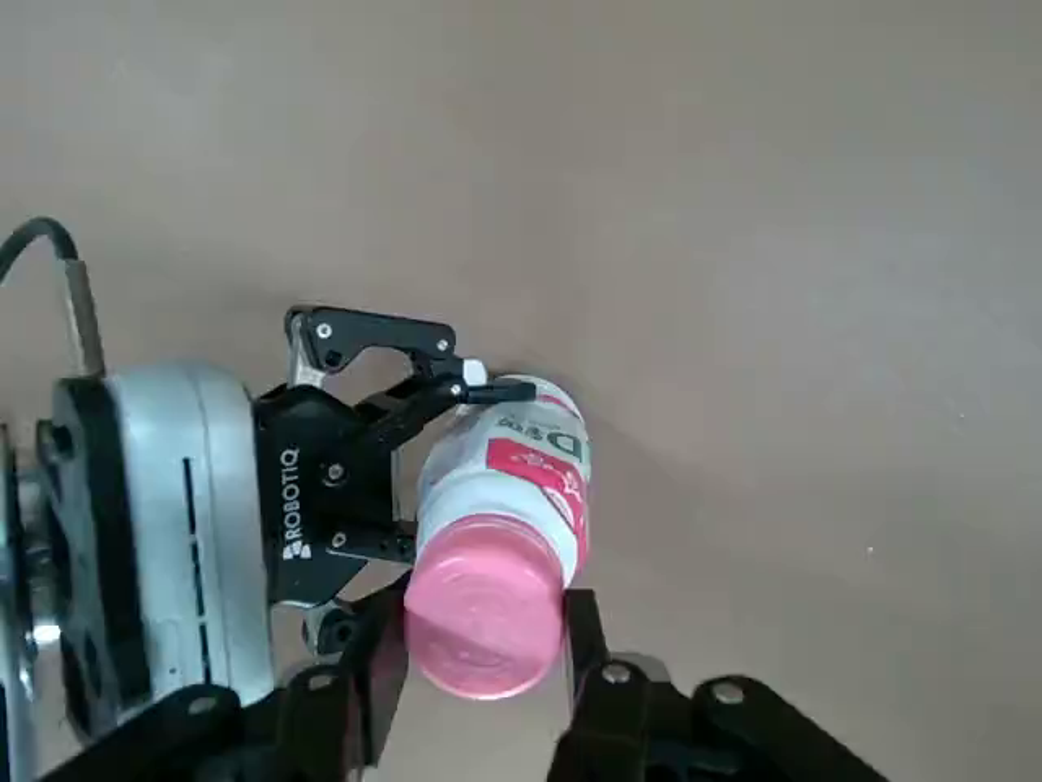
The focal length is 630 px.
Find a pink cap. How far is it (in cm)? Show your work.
Position in the image: (482, 598)
Opposite edges: (484, 515), (484, 698)
Apparent size = 698 - 515 = 183 px
Physical size ~ 4.2 cm
Distance = focal length * physical size / apparent size = 630 * 4.2 / 183 = 14.5 cm
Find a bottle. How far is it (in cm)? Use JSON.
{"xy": [505, 520], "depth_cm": 16.0}
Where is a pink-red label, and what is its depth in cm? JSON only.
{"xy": [559, 479], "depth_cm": 19.5}
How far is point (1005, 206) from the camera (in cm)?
31.5
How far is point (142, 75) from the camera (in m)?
0.328
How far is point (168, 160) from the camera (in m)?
0.333
